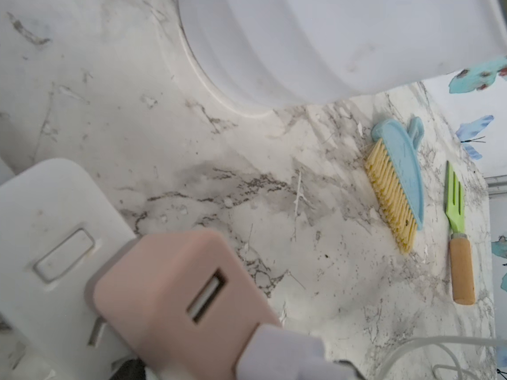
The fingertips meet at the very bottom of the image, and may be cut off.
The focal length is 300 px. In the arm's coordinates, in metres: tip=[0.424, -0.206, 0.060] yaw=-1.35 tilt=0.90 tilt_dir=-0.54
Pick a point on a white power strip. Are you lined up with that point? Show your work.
White power strip: pixel (31, 241)
Where the gripper would land, going straight down: (231, 371)
Gap right in the image ≈ -0.054 m
Gap up in the image ≈ 0.039 m
Image right, in the arm's axes = (cos(yaw), sin(yaw)) = (cos(-1.35), sin(-1.35)) = (0.219, -0.976)
Image up, in the arm's axes = (-sin(yaw), cos(yaw)) = (0.976, 0.219)
Move = gap right × image right + gap up × image up = -0.054 × (0.219, -0.976) + 0.039 × (0.976, 0.219) = (0.026, 0.061) m
New position = tip + move = (0.424, -0.206) + (0.026, 0.061) = (0.450, -0.145) m
Length of the move = √(0.026² + 0.061²) = 0.066 m
Lined up (within 0.02 m)? 0.066 ≥ 0.02, so no
